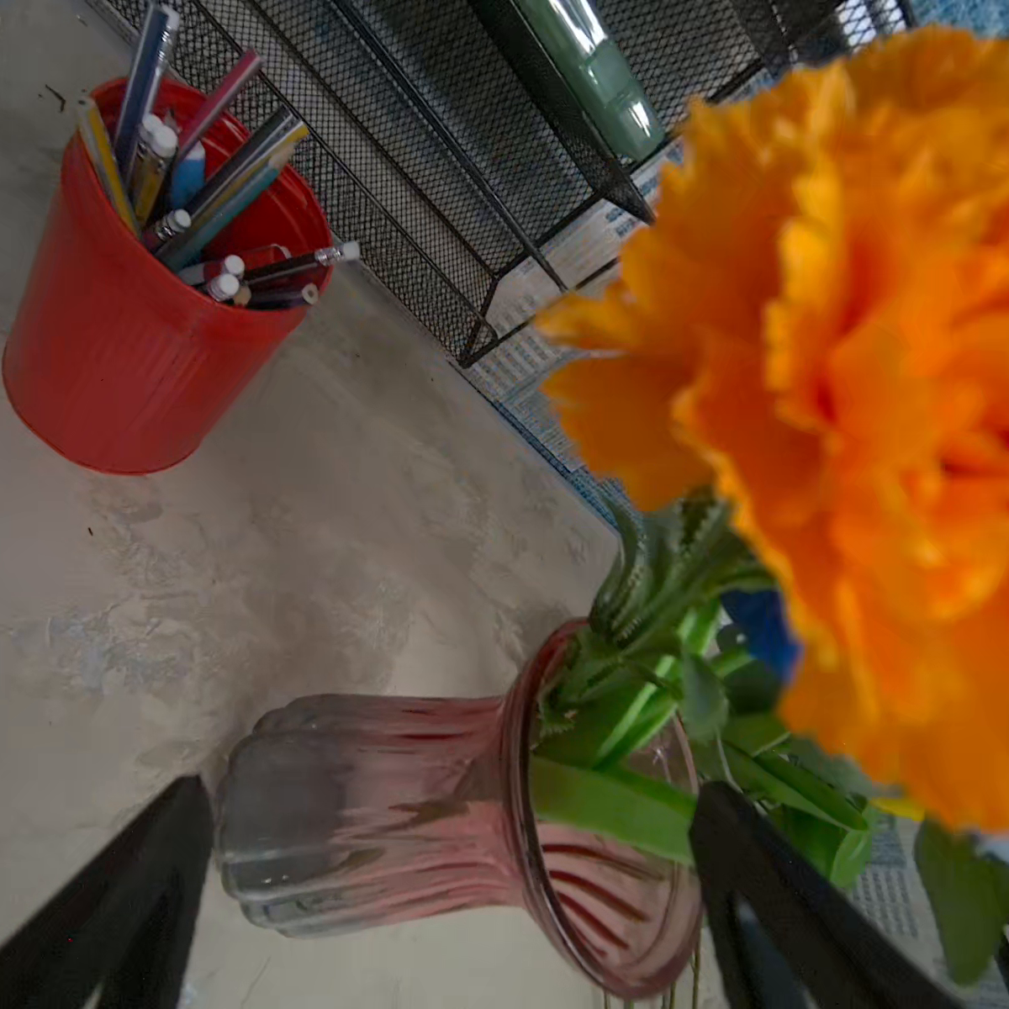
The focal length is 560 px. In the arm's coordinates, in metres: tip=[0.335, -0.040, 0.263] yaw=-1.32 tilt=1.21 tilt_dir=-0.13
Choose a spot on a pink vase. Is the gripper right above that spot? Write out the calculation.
Pink vase: pixel (380, 825)
Spot straight below the gripper: (72, 860)
Gap right in the image ≈ 0.061 m
Gap up in the image ≈ 0.008 m
Image right, in the arm's axes = (cos(yaw), sin(yaw)) = (cos(-1.32), sin(-1.32)) = (0.248, -0.969)
Image up, in the arm's axes = (-sin(yaw), cos(yaw)) = (0.969, 0.248)
Move = gap right × image right + gap up × image up = 0.061 × (0.248, -0.969) + 0.008 × (0.969, 0.248) = (0.023, -0.057) m
New position = tip + move = (0.335, -0.040) + (0.023, -0.057) = (0.358, -0.097) m
Distance to move = √(0.023² + (-0.057)²) = 0.061 m
Lined up (within 0.02 m)? 0.061 ≥ 0.02, so no
